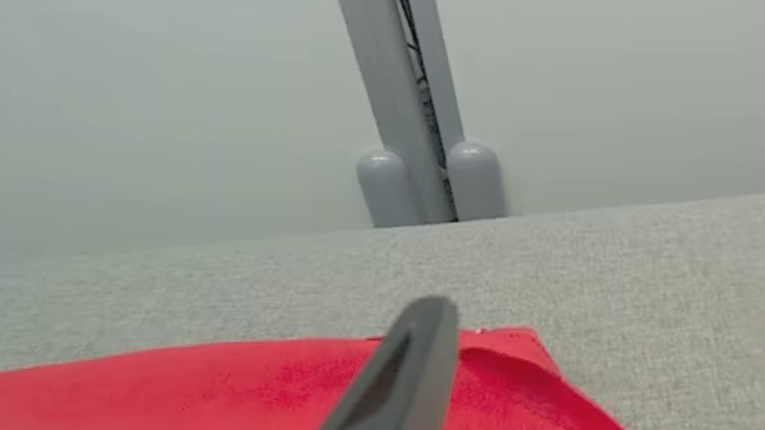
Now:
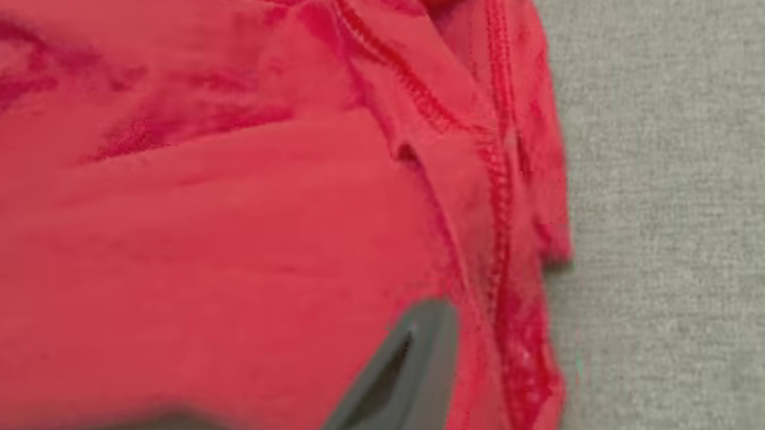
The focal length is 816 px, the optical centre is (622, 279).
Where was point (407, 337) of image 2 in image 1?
on the gripper
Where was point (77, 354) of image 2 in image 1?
out of view
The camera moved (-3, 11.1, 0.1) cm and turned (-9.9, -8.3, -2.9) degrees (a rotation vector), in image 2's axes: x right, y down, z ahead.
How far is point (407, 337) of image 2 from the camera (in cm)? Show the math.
Match in image 1: it moves with the camera, so can't triangulate
Depth ≈ 9.7 cm
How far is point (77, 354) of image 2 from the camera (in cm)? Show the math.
Match in image 1: out of view, so can't triangulate
Depth ≈ 17.0 cm
